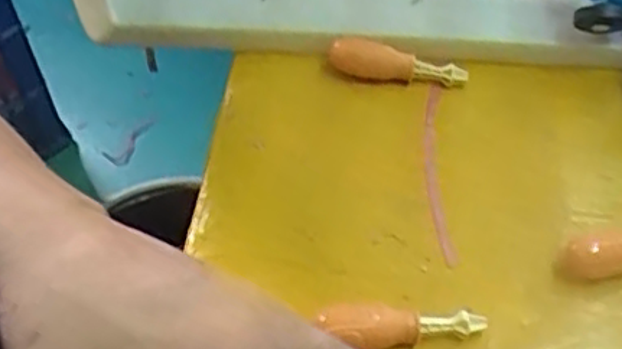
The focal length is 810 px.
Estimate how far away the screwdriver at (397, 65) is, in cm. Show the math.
Edge pixels: (328, 49), (465, 83)
Physical size parallel to the image plane ≈ 9.8 cm
Apparent size = √((465 − 328)² + (83 − 49)²) = 141 px
Distance from the camera = focal length × physical size ÷ apparent size = 810 × 9.8 ÷ 141 = 56.3 cm
